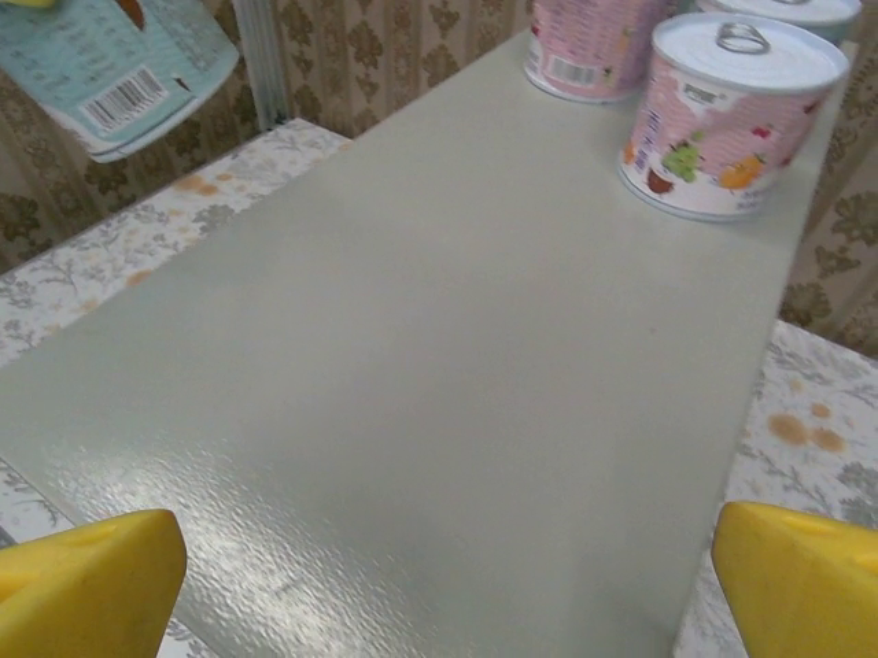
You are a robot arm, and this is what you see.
Q: The label at (117, 62) — how much sideways and how much up or down to line up? I need it in centimetres. Return JSON. Count left and up as positive.
A: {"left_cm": 11.1, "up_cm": 7.8}
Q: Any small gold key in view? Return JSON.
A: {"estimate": false}
